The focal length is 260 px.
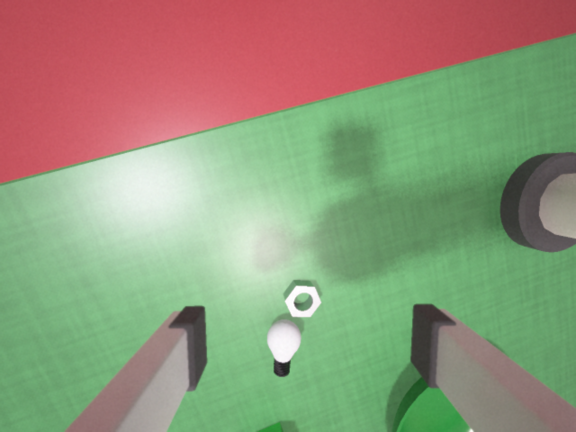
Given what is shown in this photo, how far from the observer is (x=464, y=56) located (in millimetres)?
1101

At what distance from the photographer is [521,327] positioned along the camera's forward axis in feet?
0.896

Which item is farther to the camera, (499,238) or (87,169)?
(499,238)

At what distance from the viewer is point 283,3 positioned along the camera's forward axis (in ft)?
3.132

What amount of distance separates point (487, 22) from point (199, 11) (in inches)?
45.37

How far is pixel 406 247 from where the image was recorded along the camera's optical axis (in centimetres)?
23.6

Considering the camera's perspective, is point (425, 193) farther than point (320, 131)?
Yes

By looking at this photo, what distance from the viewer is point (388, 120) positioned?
21.4 cm

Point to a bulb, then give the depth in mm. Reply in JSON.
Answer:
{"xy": [283, 345], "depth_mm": 201}

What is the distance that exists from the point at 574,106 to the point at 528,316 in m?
0.207

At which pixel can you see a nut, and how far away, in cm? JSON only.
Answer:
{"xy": [303, 306], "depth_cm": 22.1}

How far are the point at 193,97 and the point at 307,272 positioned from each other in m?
0.943

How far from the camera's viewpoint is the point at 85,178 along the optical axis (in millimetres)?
184

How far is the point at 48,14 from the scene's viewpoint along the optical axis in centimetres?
84.6

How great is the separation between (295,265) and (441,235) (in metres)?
0.136

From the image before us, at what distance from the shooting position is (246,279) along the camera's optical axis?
8.48 inches

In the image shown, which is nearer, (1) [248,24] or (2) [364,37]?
(1) [248,24]

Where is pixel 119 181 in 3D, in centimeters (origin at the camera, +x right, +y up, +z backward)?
(-12.0, 2.5, -18.8)

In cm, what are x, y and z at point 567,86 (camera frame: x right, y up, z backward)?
(25.1, 11.6, -23.7)
